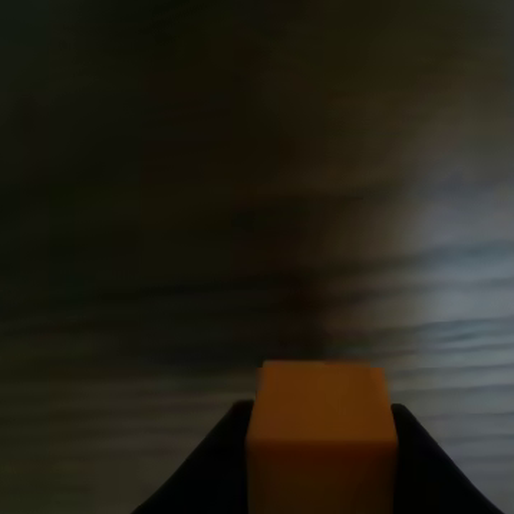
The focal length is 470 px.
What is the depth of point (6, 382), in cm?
13.1
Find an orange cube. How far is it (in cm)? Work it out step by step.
Position in the image: (322, 438)
Edge pixels: (247, 439), (396, 439)
Span in the image = 396 - 247 = 149 px
Real span ≈ 2.6 cm
Distance from the camera = focal length · real span / span in the image = 470 · 2.6 / 149 = 8.2 cm
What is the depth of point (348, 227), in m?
0.119
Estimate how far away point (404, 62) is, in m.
0.109
